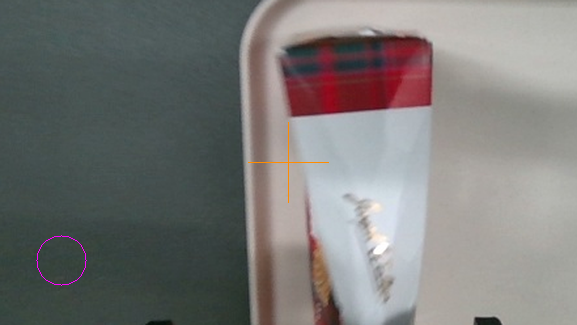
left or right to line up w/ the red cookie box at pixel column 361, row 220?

Right.

